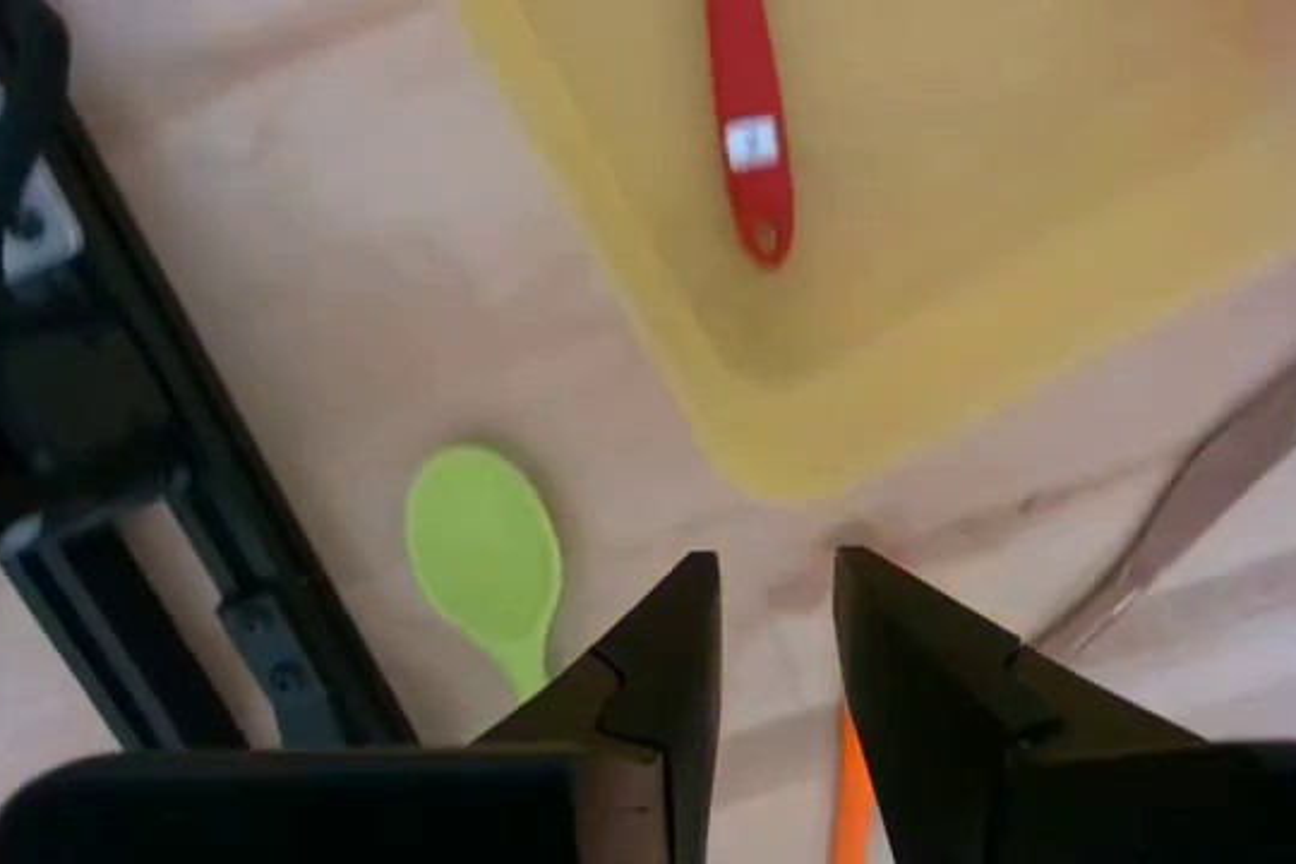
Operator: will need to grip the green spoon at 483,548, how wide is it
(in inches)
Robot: Measured across, the green spoon at 483,548 comes to 2.4 in.
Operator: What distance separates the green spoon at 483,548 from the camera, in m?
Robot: The green spoon at 483,548 appears at a camera distance of 0.239 m.
